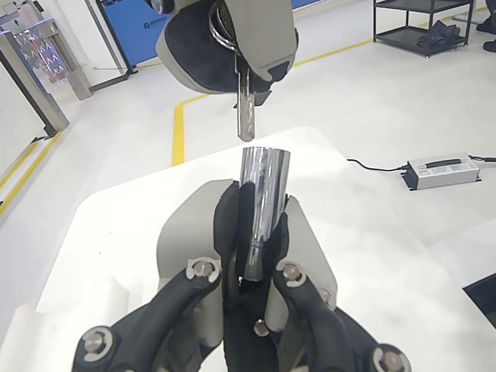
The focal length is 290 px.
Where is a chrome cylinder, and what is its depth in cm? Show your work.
Location: (262, 166)
Edges: (255, 281), (266, 147)
Apparent size = sqrt((266 - 255)^2 + (281 - 147)^2) = 134 px
Physical size: about 5.4 cm
Depth = focal length * physical size / apparent size = 290 * 5.4 / 134 = 11.7 cm
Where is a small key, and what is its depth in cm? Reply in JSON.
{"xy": [244, 105], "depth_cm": 12.4}
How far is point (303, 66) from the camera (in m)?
2.83
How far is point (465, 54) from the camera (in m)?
2.10
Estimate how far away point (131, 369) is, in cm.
6.5
